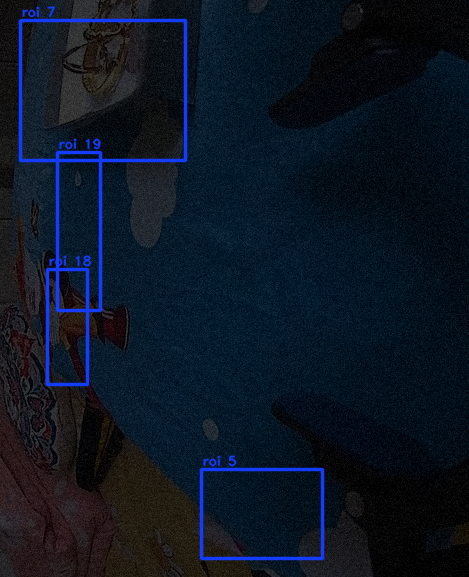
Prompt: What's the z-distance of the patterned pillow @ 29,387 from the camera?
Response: 59.2 centimeters

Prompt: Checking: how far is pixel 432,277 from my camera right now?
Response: 10.8 centimeters

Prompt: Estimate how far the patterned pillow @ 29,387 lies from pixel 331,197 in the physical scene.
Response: 64.2 centimeters

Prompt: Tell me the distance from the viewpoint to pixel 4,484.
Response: 77.2 centimeters

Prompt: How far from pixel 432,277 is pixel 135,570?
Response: 99.8 centimeters

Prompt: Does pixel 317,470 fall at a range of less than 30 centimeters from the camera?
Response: yes

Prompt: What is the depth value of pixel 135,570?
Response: 74.2 centimeters

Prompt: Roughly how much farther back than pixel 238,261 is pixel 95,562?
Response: 67.1 centimeters

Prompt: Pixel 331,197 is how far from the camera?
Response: 13.2 centimeters

